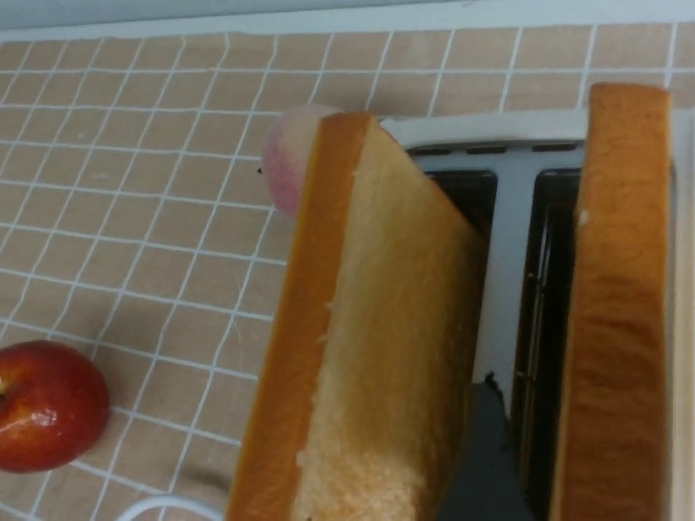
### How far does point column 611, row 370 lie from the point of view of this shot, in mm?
Roughly 112mm from the viewpoint.

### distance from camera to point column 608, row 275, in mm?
I'd say 119mm.

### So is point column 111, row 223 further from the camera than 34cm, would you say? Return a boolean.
true

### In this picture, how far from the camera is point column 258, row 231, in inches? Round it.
The depth is 18in.

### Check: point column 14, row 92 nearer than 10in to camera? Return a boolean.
false

